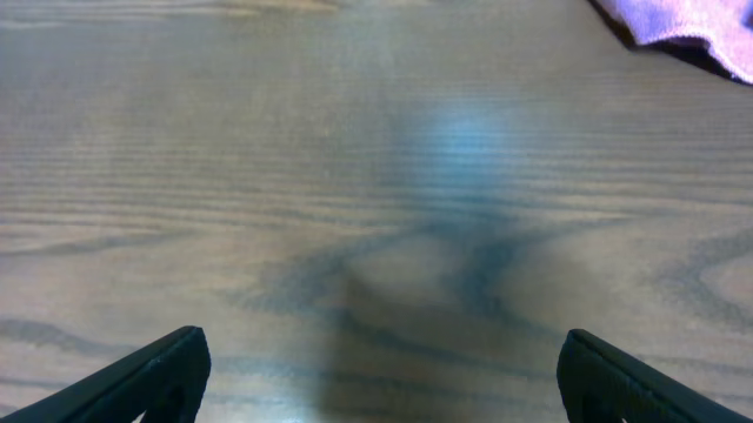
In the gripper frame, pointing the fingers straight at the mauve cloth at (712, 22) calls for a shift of 0.221 m right and 0.074 m up.
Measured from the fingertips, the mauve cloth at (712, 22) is 0.315 m away.
